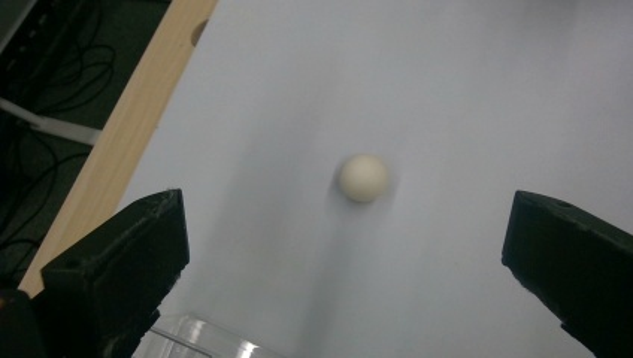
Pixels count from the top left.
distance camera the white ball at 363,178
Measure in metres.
0.256 metres
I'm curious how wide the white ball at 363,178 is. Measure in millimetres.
38 millimetres
